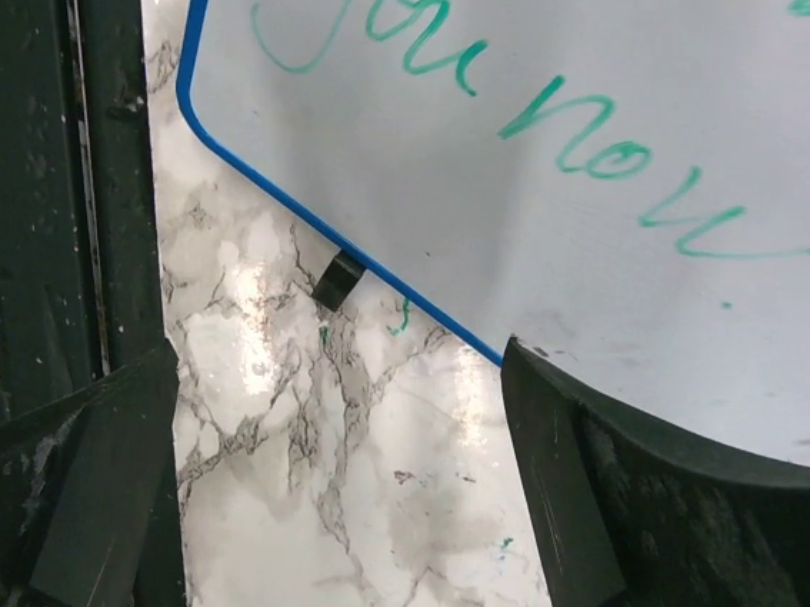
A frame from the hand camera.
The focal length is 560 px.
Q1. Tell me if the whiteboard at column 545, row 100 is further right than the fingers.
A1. Yes

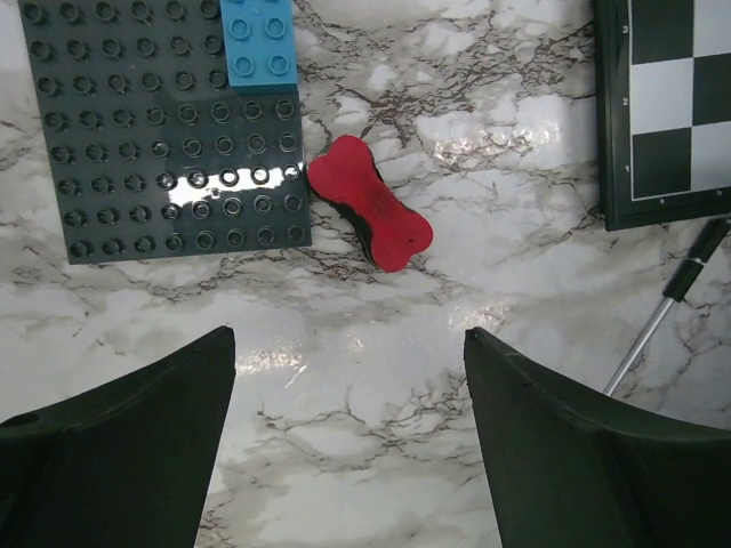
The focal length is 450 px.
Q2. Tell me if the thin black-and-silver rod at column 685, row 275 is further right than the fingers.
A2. Yes

